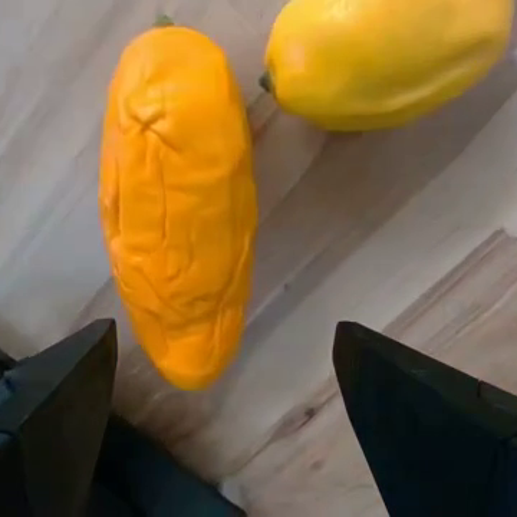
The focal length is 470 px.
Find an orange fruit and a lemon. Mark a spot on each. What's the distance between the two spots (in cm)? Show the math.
Orange fruit: at (177, 201), depth ~ 13.2 cm
Lemon: at (384, 58), depth ~ 11.6 cm
Gap across the image ~ 6.3 cm
Depth gap = 13.2 - 11.6 = 1.6 cm
Distance = sqrt(gap across the image**2 + depth gap**2) = sqrt(6.3**2 + 1.6**2) = 6.5 cm
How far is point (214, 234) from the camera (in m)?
0.136
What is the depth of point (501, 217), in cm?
16.9
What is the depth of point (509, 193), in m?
0.166
